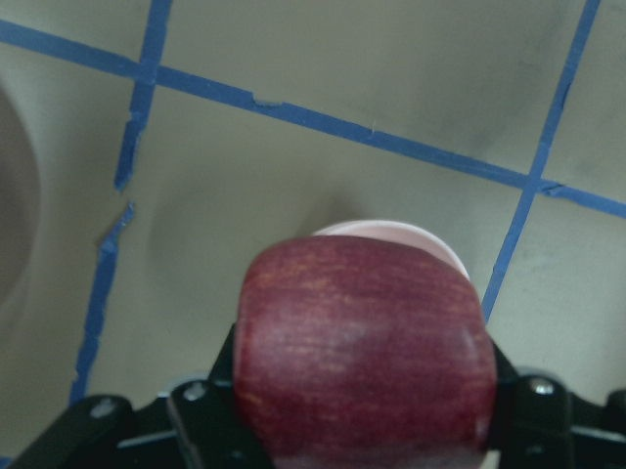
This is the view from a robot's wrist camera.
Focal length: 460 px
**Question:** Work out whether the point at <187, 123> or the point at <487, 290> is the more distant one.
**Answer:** point at <487, 290>

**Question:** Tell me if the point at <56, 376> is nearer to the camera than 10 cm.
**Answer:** No.

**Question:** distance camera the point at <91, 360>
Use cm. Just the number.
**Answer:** 26.1

